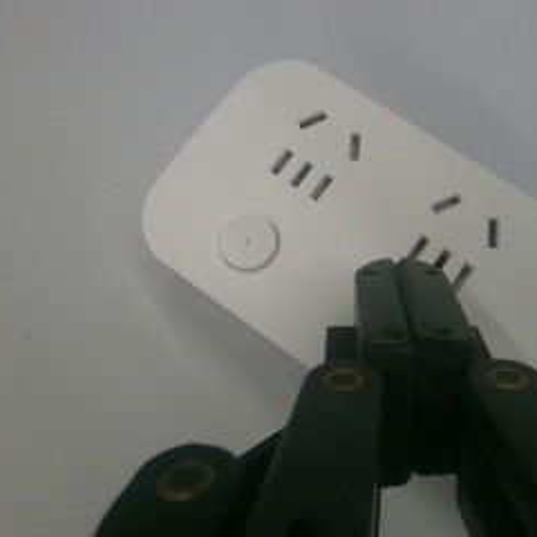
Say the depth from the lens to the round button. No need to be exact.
I'd say 12 centimetres.
